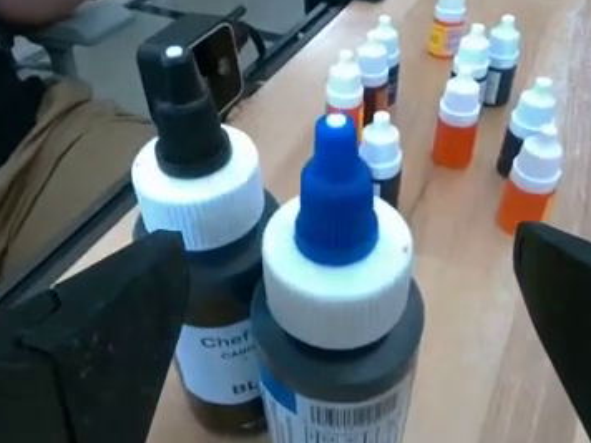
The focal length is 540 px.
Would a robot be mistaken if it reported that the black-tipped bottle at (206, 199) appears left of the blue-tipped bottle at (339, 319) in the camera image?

No

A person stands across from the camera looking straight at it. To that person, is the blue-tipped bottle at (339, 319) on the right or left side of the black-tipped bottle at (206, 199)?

Left

